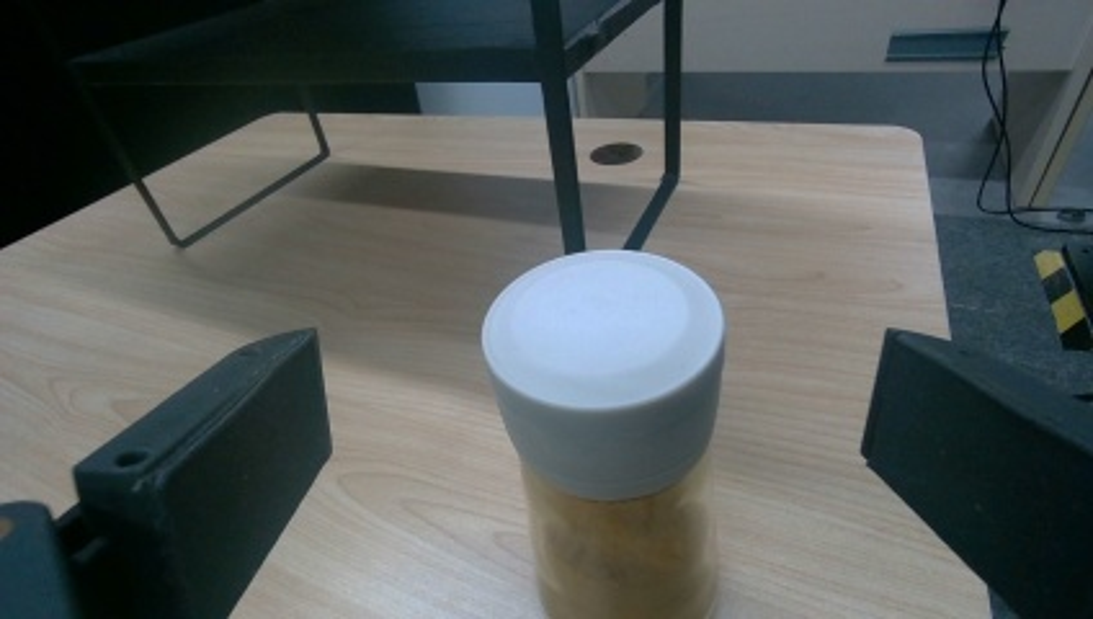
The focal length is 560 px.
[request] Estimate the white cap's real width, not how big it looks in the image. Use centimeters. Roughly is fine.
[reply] 7
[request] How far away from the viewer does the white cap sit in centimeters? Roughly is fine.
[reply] 17
